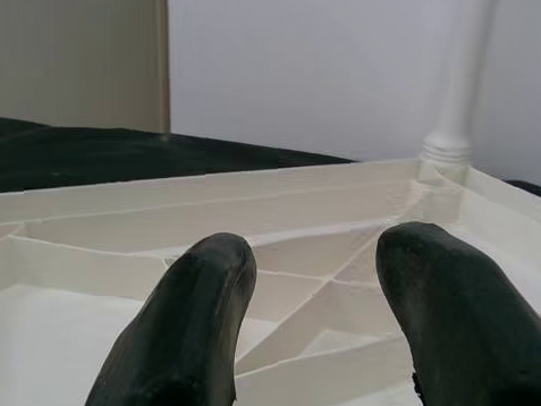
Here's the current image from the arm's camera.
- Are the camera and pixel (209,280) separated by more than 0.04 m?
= Yes
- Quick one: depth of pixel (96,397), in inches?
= 2.5
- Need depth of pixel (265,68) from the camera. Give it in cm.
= 52.3
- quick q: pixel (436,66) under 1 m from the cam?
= Yes
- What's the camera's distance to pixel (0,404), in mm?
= 214
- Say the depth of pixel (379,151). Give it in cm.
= 48.5
